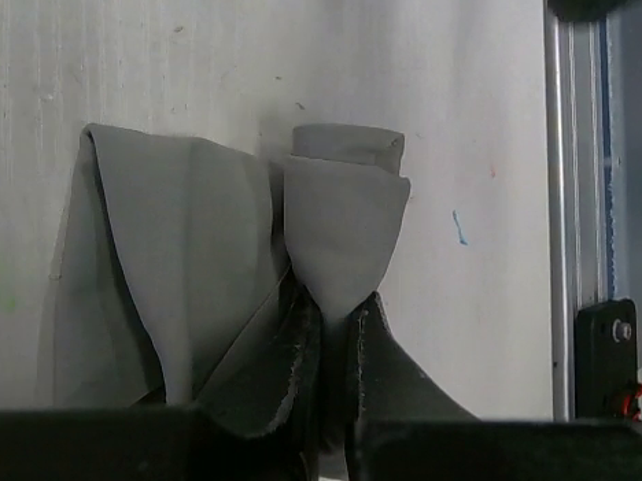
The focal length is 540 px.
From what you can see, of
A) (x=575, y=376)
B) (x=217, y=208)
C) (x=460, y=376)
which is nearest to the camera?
(x=217, y=208)

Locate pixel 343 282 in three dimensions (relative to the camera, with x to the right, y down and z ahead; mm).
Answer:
(5, 10, 126)

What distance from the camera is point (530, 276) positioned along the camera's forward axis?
0.251 meters

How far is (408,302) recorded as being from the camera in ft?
0.625

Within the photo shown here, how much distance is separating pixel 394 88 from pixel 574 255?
160 mm

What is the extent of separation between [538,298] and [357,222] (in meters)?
0.169

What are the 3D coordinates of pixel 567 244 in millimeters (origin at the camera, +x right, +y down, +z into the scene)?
(130, 2, 270)

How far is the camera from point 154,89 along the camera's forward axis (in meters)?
0.128

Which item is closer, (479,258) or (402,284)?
(402,284)

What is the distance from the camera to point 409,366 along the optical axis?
0.092 m

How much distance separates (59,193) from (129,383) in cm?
4.4

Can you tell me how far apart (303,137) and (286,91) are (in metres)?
0.024

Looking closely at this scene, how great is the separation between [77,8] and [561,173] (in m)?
0.234

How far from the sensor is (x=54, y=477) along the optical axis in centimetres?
3.3

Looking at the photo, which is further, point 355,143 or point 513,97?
point 513,97

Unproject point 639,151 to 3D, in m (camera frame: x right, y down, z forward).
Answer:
(0.223, -0.062, 0.350)

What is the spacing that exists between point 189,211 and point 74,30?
45 millimetres

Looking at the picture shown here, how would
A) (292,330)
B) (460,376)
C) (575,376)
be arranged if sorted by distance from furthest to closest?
(575,376) > (460,376) > (292,330)

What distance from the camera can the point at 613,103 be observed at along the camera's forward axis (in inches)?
12.41

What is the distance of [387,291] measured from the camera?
0.600 feet

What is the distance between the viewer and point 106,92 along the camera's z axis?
0.397 feet

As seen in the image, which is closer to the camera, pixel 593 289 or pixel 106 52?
pixel 106 52

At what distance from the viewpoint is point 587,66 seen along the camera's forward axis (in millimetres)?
291
